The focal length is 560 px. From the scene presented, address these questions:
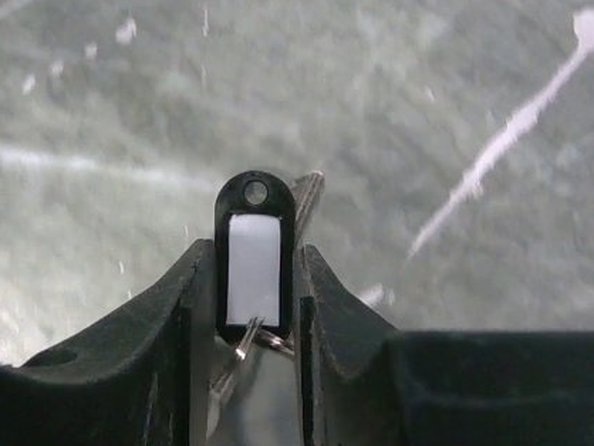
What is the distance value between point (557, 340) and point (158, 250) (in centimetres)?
13.1

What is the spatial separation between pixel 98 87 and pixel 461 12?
10.5 cm

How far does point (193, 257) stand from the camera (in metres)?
0.131

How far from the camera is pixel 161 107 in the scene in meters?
0.153

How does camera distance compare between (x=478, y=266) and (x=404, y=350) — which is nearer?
(x=404, y=350)

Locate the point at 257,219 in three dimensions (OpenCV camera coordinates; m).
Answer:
(-0.011, -0.001, 0.152)

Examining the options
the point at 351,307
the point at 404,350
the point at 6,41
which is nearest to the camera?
the point at 404,350

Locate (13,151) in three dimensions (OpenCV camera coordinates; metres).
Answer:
(-0.078, -0.020, 0.150)

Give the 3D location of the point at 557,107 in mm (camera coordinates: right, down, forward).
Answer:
(76, -34, 162)

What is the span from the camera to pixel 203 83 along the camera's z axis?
0.154 meters

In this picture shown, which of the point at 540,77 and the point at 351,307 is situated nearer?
the point at 351,307

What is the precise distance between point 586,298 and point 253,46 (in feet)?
0.395

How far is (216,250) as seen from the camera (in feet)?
0.499

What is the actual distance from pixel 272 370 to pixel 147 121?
0.078m

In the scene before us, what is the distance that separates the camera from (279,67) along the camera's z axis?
6.11 inches

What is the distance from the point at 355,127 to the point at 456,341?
0.128 m

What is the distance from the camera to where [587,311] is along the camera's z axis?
0.165 meters

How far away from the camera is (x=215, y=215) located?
153 millimetres

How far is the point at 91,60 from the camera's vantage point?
5.94 inches

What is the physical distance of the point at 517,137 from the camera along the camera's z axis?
0.530ft

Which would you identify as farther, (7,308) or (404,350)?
(7,308)

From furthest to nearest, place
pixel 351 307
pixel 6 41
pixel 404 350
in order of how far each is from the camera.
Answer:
1. pixel 6 41
2. pixel 351 307
3. pixel 404 350

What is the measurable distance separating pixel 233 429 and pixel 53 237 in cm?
7.3
